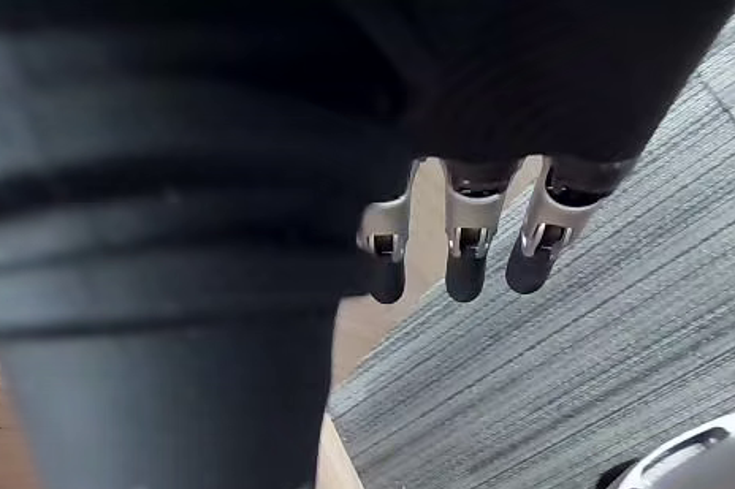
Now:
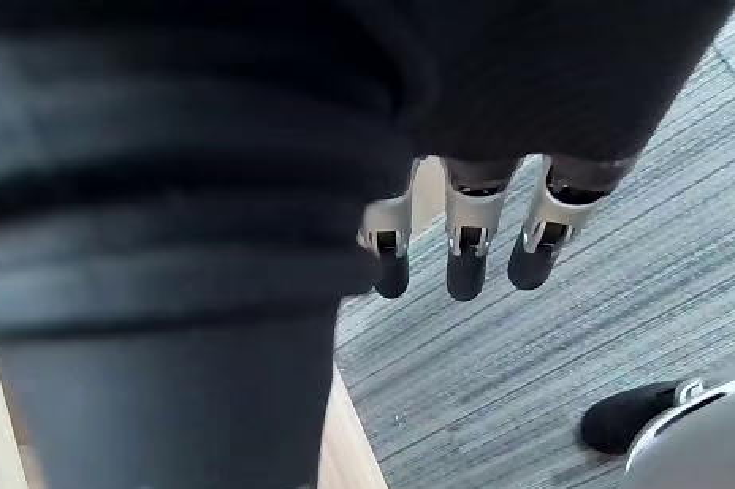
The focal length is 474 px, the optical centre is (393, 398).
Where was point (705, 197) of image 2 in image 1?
[713, 256]
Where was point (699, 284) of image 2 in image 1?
[711, 348]
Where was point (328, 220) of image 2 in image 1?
on the gripper
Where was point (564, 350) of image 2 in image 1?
[574, 418]
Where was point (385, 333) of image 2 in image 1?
[386, 400]
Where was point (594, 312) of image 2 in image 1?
[602, 378]
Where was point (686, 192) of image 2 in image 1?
[693, 251]
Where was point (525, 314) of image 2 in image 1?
[529, 380]
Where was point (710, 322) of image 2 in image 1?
[725, 388]
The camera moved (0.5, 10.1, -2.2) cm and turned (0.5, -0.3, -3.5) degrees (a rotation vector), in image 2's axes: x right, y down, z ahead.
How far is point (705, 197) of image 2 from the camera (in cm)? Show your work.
Match in image 1: (713, 256)
Lens distortion: small
Corrected for the turn = (713, 256) rotated by (-0.5, 0.3, 3.5) degrees = (724, 280)
Disparity in y = 280 - 197 = 83 px
Pixels from centre = 280 - 398 = -118 px
Depth = (focal length * move down - pixels from centre * move ahead) / disparity = (474 * 10.1 - (-118) * (-2.2)) / 83 = (4787.4 - 259.6) / 83 = 4527.8 / 83 = 54.6 cm
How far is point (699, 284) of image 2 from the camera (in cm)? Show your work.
Match in image 1: (711, 348)
Lens distortion: small
Corrected for the turn = (711, 348) rotated by (-0.5, 0.3, 3.5) degrees = (717, 372)
Disparity in y = 372 - 284 = 88 px
Pixels from centre = 372 - 398 = -26 px
Depth = (focal length * move down - pixels from centre * move ahead) / disparity = (474 * 10.1 - (-26) * (-2.2)) / 88 = (4787.4 - 57.2) / 88 = 4730.2 / 88 = 53.8 cm
